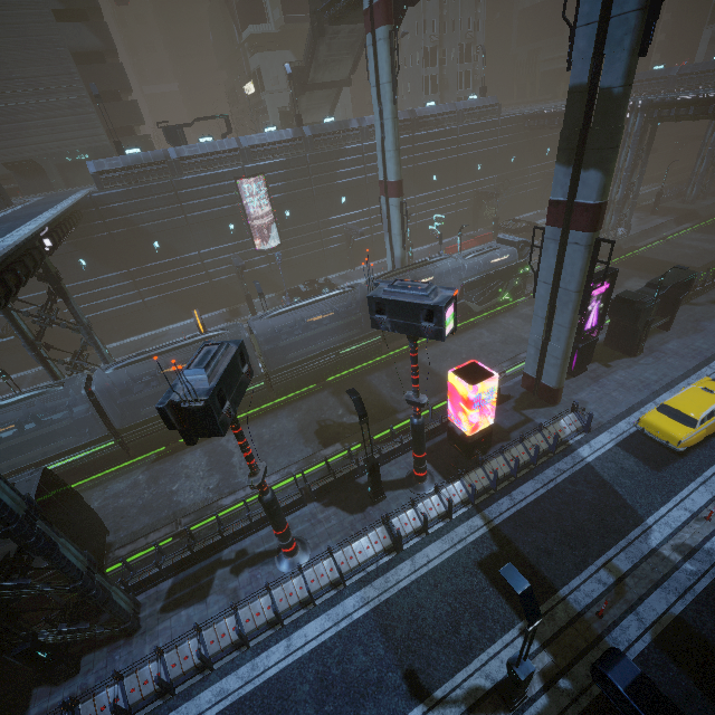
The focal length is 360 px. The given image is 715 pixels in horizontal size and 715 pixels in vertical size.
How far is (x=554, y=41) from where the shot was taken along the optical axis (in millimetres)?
56906

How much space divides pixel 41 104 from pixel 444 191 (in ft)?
130

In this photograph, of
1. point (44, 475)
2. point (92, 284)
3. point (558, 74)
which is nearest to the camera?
point (44, 475)

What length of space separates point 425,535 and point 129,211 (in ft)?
105

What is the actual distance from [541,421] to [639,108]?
110 ft

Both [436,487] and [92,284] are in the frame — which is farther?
[92,284]

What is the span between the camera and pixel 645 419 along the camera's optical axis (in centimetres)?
1561

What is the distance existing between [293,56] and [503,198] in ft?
106

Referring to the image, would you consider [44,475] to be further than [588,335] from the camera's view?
No

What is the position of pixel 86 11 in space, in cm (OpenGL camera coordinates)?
(-2491, 3180, -3288)

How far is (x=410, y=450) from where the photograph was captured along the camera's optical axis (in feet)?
58.7

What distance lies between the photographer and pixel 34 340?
19.5 meters

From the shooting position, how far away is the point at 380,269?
129ft

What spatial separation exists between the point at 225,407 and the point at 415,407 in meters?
7.37

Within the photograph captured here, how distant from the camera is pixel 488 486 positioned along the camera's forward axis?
15477mm

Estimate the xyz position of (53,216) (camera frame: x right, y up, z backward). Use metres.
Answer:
(-14.61, 6.78, -17.16)

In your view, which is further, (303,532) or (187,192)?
(187,192)

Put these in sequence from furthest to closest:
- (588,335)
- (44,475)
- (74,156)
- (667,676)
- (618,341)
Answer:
(74,156)
(618,341)
(588,335)
(44,475)
(667,676)

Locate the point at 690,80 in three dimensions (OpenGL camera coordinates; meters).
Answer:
(36.53, 30.28, -39.16)

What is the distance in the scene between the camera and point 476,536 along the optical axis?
45.7 feet

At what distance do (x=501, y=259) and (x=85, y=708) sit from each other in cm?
3053

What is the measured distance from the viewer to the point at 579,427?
56.7 ft

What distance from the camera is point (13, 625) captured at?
11.1 meters
